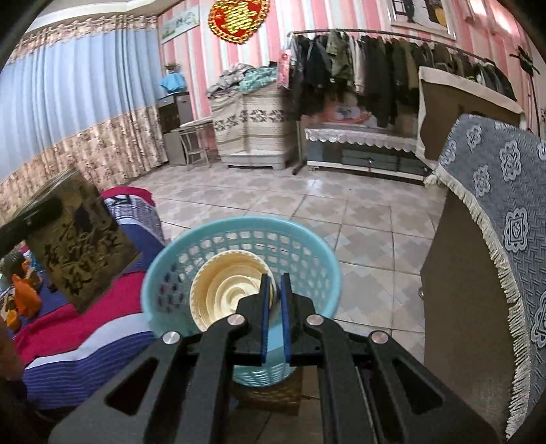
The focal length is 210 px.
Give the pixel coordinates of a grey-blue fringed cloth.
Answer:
[495, 205]

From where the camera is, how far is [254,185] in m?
1.734

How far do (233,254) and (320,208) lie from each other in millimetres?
1256

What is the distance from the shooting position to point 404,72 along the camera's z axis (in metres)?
1.011

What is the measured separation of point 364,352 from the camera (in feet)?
0.198

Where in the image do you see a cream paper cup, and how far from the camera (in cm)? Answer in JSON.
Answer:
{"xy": [229, 294], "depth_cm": 13.3}

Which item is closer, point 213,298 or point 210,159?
point 213,298

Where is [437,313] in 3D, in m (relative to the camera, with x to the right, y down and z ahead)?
(0.522, 0.284, 0.473)

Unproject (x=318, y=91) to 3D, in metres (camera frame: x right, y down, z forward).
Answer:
(0.387, -1.141, 1.523)

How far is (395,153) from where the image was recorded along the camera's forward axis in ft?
4.978

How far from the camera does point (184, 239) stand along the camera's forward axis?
312mm

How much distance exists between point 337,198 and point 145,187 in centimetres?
209.6

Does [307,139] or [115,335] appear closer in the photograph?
[115,335]

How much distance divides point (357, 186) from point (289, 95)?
1.018 metres

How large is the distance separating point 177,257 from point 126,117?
2.866 meters

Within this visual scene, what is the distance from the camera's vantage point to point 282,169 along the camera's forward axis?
6.569 ft

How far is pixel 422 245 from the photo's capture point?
0.927 metres

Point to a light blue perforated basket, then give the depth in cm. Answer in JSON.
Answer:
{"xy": [239, 232], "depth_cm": 35.3}

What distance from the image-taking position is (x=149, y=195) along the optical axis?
605mm

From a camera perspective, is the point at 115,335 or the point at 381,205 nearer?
the point at 115,335
